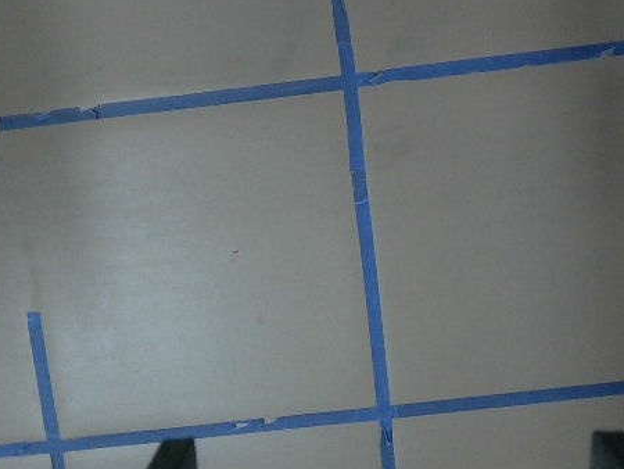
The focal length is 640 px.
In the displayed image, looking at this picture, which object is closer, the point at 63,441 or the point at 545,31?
the point at 545,31

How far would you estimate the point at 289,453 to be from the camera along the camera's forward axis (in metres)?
0.480

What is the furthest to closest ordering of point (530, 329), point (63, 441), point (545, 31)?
point (63, 441), point (530, 329), point (545, 31)

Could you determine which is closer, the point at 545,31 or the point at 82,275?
the point at 545,31

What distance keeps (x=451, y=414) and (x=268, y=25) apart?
0.307m

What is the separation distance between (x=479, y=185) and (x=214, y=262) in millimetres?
196

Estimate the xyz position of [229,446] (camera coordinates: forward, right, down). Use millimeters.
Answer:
(482, -60, 156)

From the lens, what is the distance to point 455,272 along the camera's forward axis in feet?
1.491

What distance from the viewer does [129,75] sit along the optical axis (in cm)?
45.2

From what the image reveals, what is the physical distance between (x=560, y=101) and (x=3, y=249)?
1.342 ft

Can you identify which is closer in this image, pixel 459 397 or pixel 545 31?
pixel 545 31

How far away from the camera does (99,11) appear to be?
44.8 centimetres

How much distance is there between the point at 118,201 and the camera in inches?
18.27

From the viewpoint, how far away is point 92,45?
0.451 meters

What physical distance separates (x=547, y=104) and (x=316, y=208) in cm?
17.6

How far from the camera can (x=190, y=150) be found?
0.456 meters

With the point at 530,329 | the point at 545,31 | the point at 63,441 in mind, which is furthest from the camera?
the point at 63,441

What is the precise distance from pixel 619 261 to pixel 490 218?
9.7 centimetres

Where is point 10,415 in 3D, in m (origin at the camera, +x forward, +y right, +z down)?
(0.490, -0.222, 0.133)

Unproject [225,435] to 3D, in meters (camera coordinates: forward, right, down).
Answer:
(0.482, -0.063, 0.147)

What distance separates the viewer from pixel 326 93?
44.4 cm

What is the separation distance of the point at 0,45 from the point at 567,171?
16.00 inches

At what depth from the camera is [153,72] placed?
1.478ft
